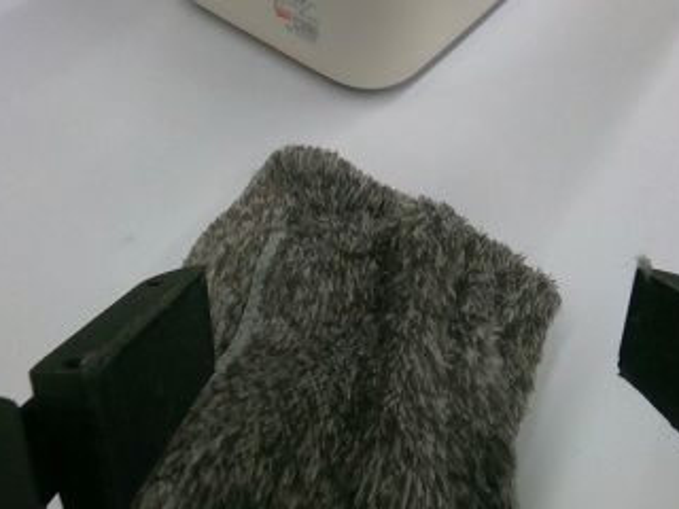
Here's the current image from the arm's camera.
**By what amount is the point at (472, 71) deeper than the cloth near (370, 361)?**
By about 106mm.

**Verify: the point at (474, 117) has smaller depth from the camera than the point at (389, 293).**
nope

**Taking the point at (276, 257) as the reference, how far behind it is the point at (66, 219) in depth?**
Something like 51mm.

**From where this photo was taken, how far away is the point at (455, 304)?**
It's roughly 138mm from the lens.

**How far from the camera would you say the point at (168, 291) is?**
The depth is 86mm.

